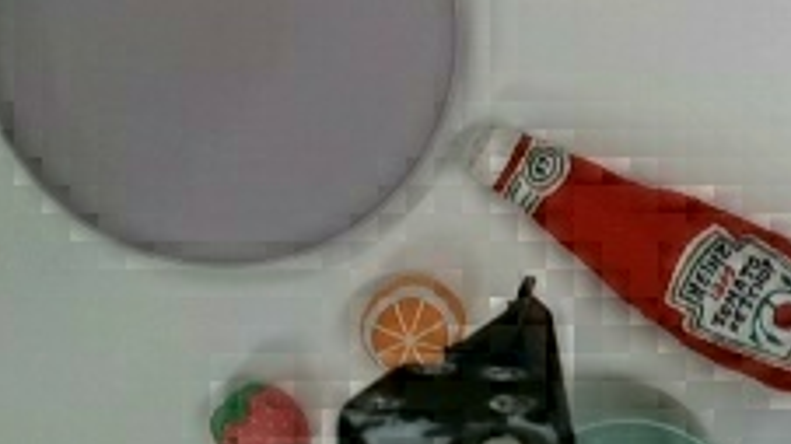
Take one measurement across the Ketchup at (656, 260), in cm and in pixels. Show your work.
True size ≈ 5.8 cm
Edge pixels: (637, 305), (684, 196)
Size in pixels = √((684 − 637)² + (305 − 196)²) = 119 px
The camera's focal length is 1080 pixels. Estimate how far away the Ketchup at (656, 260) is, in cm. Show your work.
Distance = focal length × true size ÷ size in pixels = 1080 × 5.8 ÷ 119 = 52.6 cm
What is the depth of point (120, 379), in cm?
55.2
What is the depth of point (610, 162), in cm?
56.0
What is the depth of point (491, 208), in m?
0.565
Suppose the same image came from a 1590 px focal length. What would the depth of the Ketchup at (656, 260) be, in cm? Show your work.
Distance = focal length × true size ÷ size in pixels = 1590 × 5.8 ÷ 119 = 77.5 cm
